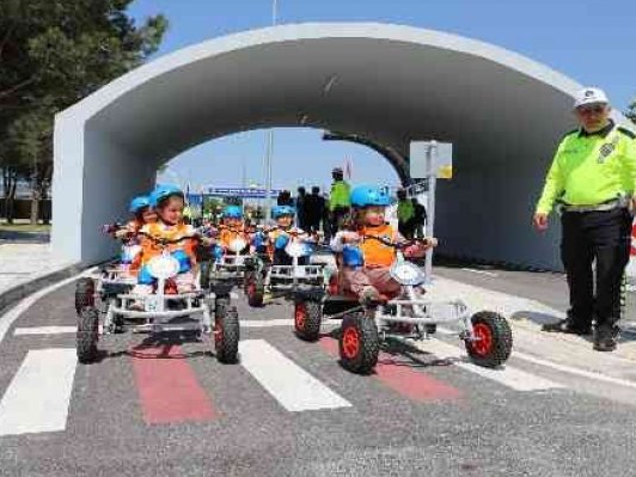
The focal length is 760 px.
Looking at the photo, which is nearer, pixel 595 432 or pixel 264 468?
pixel 264 468

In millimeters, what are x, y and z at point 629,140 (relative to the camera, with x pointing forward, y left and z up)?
(6030, -2429, 766)

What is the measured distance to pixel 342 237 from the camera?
19.8ft

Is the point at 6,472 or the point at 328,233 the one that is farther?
the point at 328,233

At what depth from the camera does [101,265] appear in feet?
52.1

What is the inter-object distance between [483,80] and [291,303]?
26.7 ft

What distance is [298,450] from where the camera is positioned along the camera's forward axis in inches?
143

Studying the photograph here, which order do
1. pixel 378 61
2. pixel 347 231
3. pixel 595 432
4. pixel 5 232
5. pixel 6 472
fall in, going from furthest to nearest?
pixel 5 232, pixel 378 61, pixel 347 231, pixel 595 432, pixel 6 472

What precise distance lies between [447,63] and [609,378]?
439 inches

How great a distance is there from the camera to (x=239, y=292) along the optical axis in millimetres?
11204

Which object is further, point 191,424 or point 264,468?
point 191,424

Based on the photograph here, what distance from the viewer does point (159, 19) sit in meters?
25.2

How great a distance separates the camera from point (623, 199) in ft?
20.1

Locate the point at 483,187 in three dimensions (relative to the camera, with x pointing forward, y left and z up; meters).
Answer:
(22.31, -4.81, 1.50)

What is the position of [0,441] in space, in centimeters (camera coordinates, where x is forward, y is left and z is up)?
(371, 157, -101)

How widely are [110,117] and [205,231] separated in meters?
7.68

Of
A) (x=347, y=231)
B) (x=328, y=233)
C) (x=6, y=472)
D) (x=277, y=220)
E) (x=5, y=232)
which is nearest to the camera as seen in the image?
(x=6, y=472)

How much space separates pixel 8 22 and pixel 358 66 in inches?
363

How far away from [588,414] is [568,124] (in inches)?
492

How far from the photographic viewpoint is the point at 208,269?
34.6 feet

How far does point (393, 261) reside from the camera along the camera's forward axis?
646cm

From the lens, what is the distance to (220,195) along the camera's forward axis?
32082mm

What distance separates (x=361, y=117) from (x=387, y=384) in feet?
64.7
